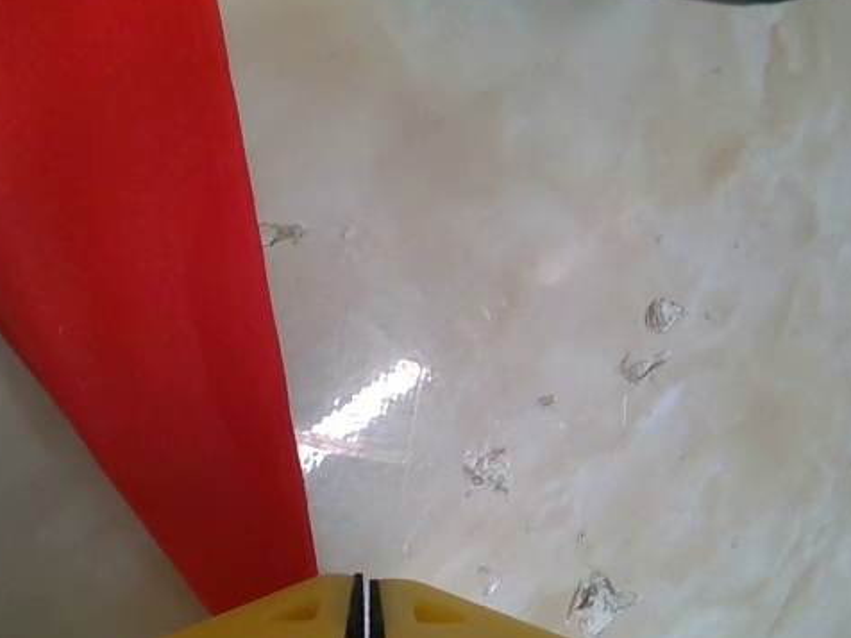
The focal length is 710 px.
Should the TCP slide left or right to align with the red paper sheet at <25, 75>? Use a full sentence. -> Relative to the gripper, the red paper sheet at <25, 75> is on the left.
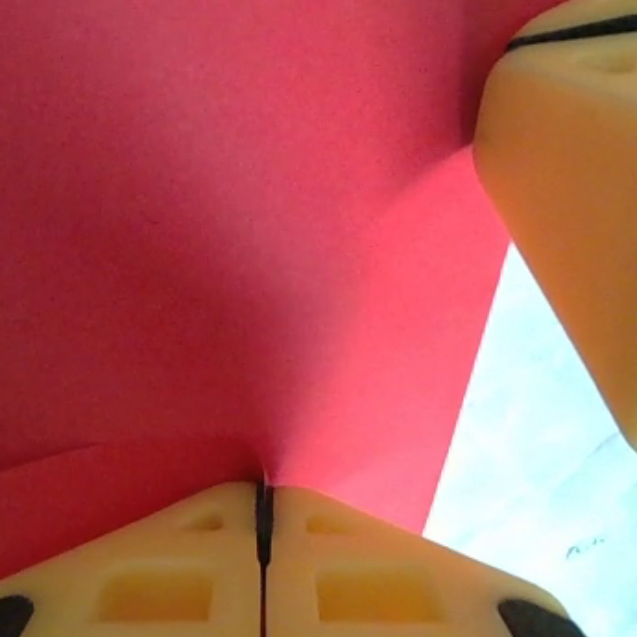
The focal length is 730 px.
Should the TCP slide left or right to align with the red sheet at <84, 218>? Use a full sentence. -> Relative to the gripper, the red sheet at <84, 218> is on the left.
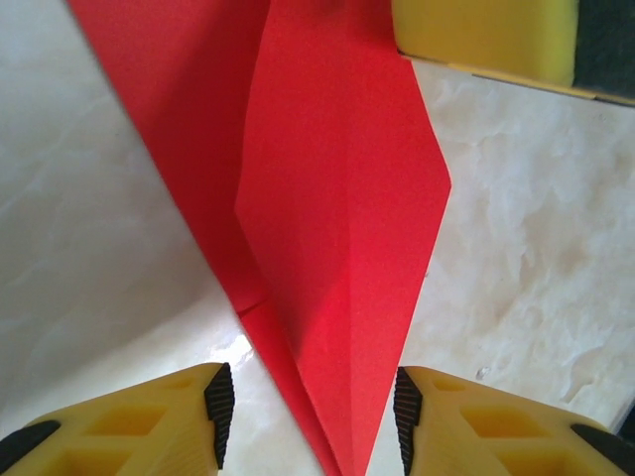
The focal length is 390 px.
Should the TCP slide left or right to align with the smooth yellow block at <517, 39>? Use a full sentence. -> Relative to the gripper, the smooth yellow block at <517, 39> is on the right.
